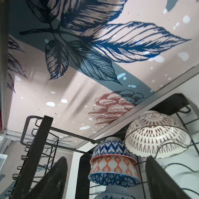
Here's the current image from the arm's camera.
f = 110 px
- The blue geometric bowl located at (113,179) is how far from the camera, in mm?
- 256 mm
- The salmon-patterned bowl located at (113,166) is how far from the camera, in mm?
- 228 mm
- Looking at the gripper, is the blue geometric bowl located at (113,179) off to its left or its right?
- right
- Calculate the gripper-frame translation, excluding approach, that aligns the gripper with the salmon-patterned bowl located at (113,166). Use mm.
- 16 mm to the right, then 132 mm down
